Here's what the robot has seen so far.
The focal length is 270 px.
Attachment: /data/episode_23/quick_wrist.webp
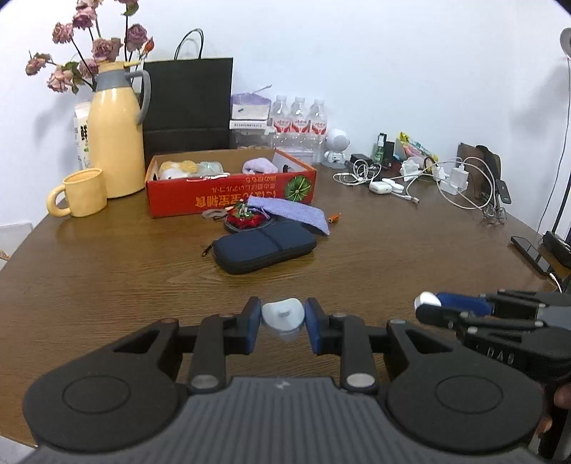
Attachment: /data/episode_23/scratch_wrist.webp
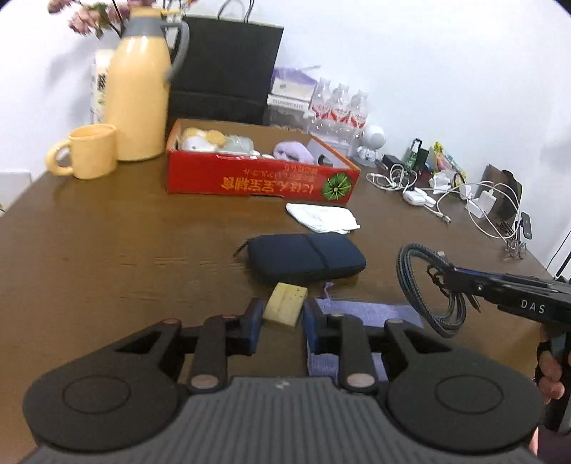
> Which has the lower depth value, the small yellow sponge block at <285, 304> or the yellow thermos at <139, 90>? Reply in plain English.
The small yellow sponge block, it seems.
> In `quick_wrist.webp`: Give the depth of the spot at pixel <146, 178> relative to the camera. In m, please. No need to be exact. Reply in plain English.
Somewhere near 0.42 m.
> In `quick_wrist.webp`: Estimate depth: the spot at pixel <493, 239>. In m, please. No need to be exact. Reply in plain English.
Roughly 0.50 m.
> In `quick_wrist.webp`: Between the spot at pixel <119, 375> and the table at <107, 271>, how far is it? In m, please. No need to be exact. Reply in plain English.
It comes to 0.31 m.
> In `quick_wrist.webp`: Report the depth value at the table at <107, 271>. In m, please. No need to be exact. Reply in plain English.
Looks like 0.30 m.
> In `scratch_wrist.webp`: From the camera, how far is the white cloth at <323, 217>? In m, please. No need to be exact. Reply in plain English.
It's roughly 0.40 m from the lens.
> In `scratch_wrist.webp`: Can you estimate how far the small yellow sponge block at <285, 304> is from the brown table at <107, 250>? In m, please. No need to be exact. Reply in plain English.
Close to 0.23 m.
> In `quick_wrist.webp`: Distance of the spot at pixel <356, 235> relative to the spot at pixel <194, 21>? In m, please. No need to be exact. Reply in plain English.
roughly 0.75 m
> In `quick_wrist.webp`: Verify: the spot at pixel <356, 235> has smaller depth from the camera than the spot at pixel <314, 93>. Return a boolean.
True
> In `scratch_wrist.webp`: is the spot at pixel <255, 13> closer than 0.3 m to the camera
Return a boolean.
False
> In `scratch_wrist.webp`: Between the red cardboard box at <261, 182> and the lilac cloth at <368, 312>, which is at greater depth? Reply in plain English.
The red cardboard box is further.
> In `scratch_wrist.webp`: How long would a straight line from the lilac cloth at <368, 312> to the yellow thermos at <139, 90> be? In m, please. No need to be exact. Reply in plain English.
Estimated: 0.50 m.
